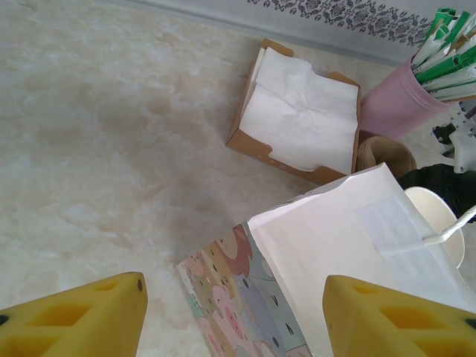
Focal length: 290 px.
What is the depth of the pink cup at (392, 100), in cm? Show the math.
Actual size ≈ 9.9 cm
Endpoints: (379, 84), (415, 127)
Size in pixels = sqrt((415 - 379)^2 + (127 - 84)^2) = 56 px
Depth = focal length * actual size / size in pixels = 290 * 9.9 / 56 = 51.3 cm
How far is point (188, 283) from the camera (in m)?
0.346
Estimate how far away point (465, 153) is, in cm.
36.2
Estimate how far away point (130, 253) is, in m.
0.374
